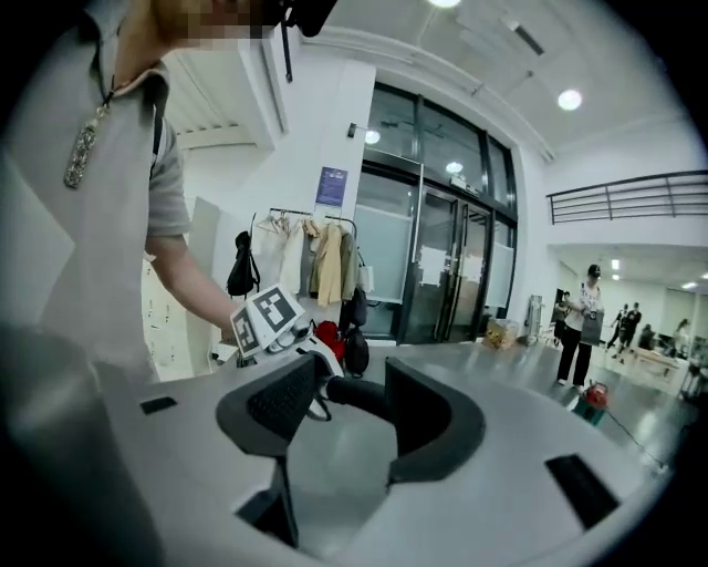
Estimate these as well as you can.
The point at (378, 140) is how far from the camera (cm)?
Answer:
217 cm.
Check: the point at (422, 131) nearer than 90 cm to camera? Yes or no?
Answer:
No.
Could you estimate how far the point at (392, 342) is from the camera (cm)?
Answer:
235 cm.
